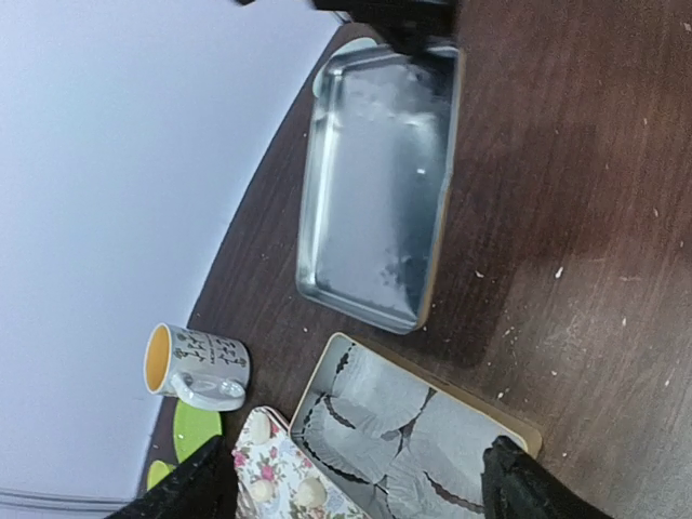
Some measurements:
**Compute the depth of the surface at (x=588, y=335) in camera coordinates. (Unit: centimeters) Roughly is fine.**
That's 23cm.

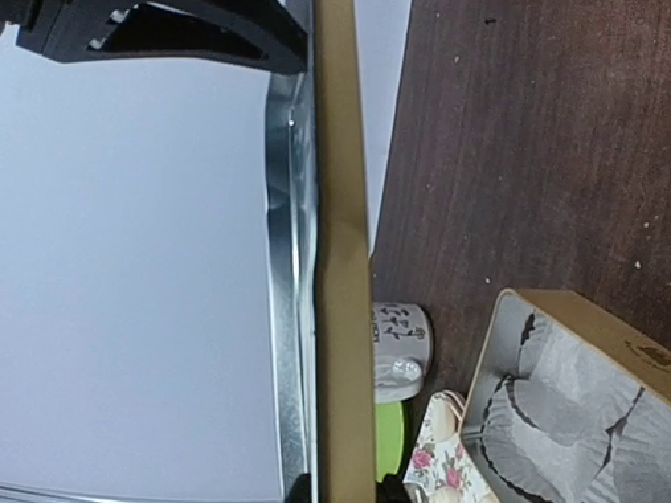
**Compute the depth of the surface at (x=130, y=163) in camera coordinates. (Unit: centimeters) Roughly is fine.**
That's 56cm.

